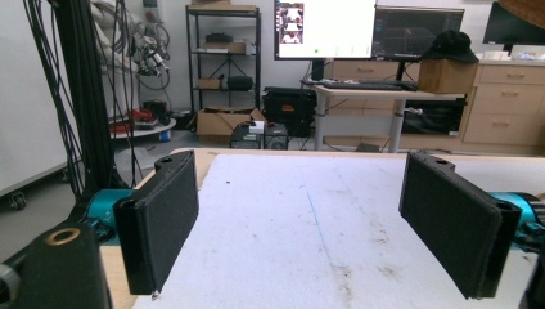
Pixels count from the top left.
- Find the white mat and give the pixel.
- <302, 213>
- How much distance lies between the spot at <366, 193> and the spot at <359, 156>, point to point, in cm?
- 14.4 cm
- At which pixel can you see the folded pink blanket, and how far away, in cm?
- I'd need a view that shows the folded pink blanket, and this one doesn't.
